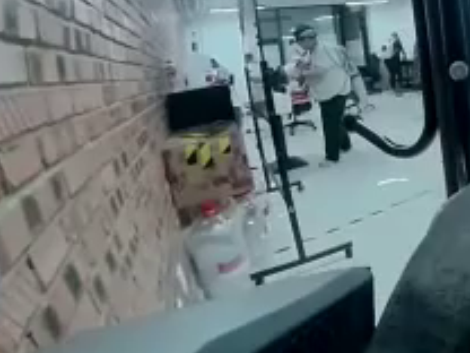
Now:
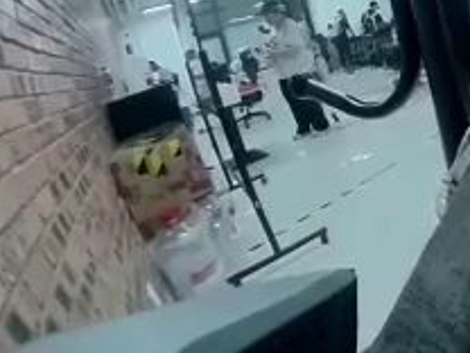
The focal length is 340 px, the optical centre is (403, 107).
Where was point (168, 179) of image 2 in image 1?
[213, 173]
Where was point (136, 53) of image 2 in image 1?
[200, 50]
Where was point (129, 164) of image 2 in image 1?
[181, 153]
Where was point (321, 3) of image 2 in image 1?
[379, 24]
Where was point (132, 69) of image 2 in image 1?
[194, 64]
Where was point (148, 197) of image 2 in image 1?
[192, 186]
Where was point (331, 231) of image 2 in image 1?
[355, 246]
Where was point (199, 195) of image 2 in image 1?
[239, 192]
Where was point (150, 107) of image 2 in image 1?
[205, 103]
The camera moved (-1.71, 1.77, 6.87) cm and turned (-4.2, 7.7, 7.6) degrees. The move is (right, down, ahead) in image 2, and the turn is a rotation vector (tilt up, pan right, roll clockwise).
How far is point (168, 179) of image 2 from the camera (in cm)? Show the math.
Same point in image 1: (213, 173)
Lens distortion: too large to triangulate
Estimated depth ~ 134.5 cm
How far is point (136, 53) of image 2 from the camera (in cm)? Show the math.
Same point in image 1: (200, 50)
Lens distortion: too large to triangulate
Estimated depth ~ 236.9 cm
